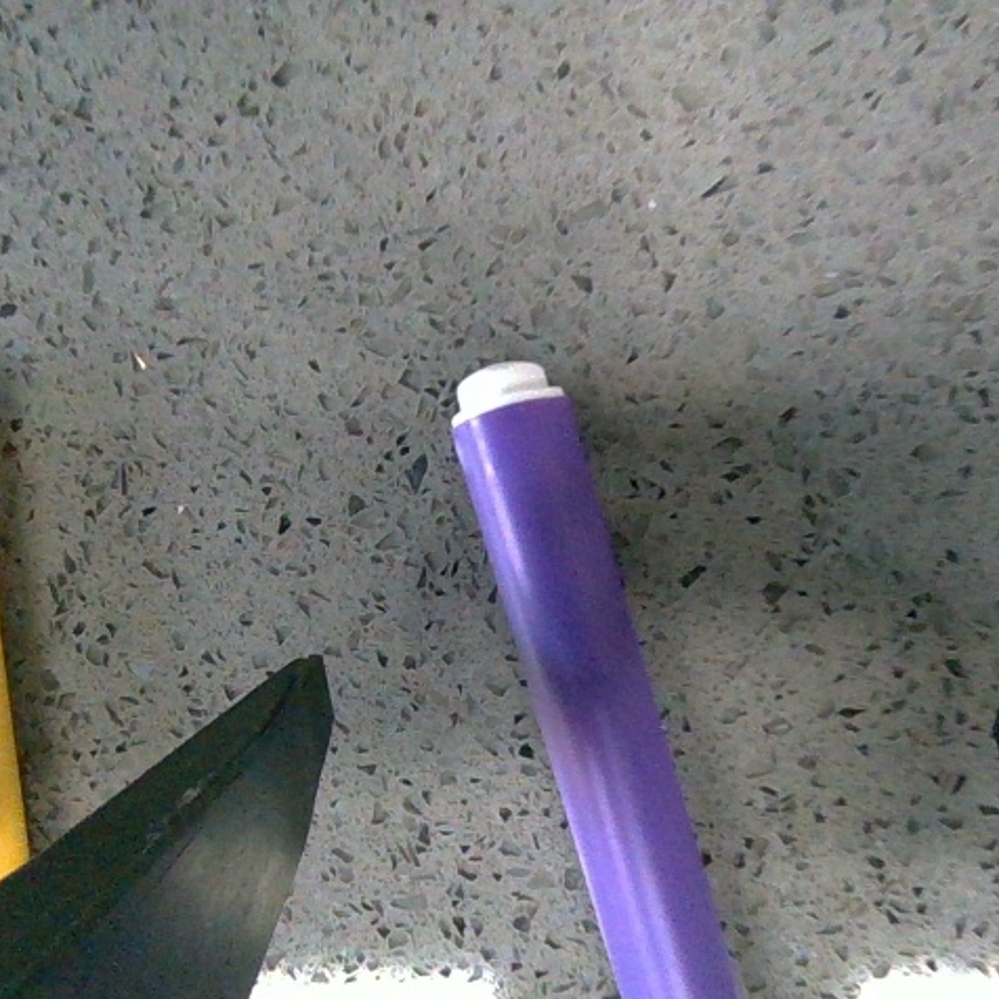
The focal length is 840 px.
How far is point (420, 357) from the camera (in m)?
0.115
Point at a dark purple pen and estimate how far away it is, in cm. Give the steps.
Position in the image: (517, 429)
Edges: (536, 709), (647, 676)
Size in the image = √((647 - 536)² + (709 - 676)²) = 116 px
Real size ≈ 1.4 cm
Distance from the camera = focal length × real size / size in the image = 840 × 1.4 / 116 = 10.1 cm
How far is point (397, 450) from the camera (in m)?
0.115
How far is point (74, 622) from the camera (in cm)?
12.0
